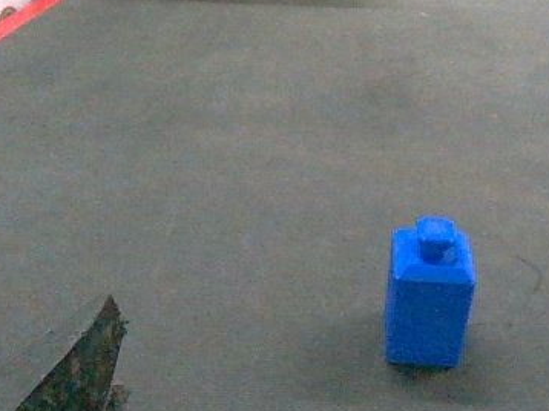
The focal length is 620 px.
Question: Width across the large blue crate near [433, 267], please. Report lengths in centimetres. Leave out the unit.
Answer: 4.7

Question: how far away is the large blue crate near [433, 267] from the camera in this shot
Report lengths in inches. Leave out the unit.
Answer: 13.5

